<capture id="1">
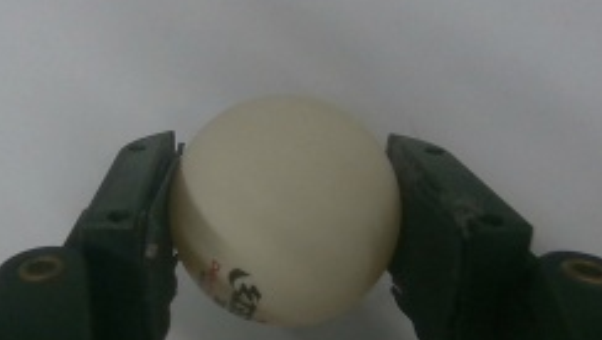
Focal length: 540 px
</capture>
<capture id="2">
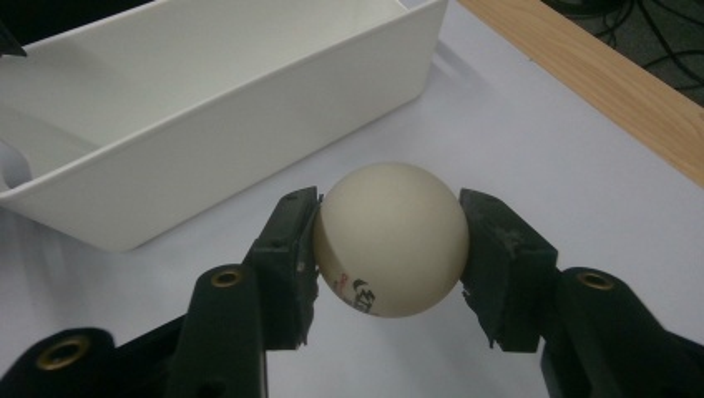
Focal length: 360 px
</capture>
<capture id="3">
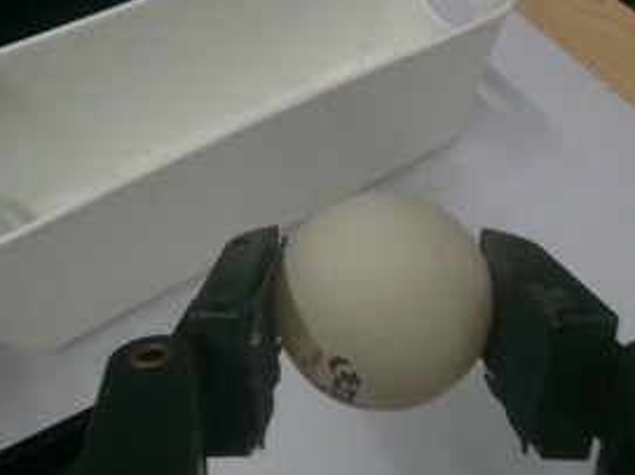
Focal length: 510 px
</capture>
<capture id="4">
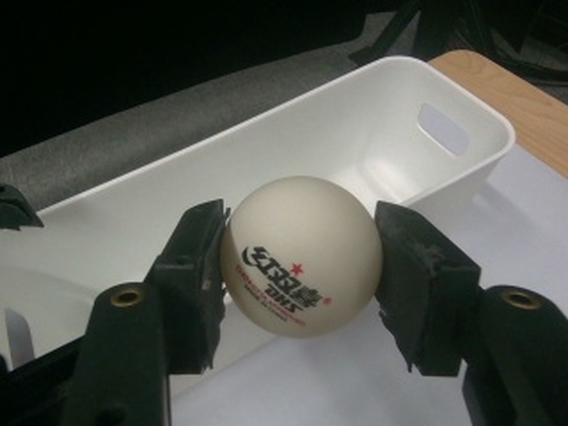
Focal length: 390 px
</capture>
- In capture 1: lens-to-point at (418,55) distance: 6.2 in
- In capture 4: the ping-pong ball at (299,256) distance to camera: 2.8 in
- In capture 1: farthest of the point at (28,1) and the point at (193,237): the point at (28,1)
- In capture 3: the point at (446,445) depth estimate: 8.7 in
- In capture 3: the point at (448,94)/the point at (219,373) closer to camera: the point at (219,373)
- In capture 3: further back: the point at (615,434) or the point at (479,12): the point at (479,12)
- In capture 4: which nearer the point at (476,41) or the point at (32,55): the point at (32,55)
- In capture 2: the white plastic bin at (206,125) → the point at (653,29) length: 66.8 in
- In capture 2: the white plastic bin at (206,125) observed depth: 7.4 in
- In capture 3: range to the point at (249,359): 3.0 in
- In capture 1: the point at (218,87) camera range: 5.9 in
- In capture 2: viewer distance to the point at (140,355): 2.5 in
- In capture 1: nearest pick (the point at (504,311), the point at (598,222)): the point at (504,311)
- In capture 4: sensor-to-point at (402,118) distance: 10.9 in
